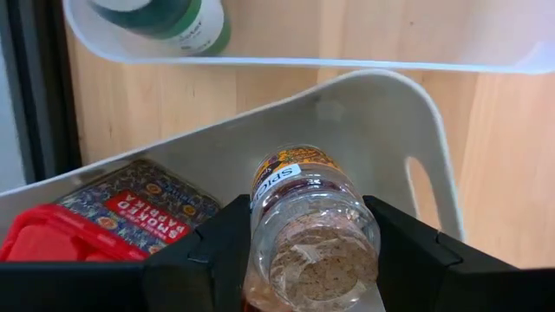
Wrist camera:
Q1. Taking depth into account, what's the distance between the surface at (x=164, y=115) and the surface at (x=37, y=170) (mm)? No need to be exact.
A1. 76 millimetres.

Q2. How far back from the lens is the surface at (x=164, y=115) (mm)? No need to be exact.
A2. 168 millimetres.

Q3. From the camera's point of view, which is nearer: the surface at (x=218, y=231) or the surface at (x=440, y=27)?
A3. The surface at (x=218, y=231).

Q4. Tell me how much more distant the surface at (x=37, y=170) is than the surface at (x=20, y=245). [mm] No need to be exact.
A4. 63 millimetres.

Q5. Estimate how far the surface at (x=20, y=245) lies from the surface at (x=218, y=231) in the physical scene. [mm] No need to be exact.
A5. 76 millimetres.

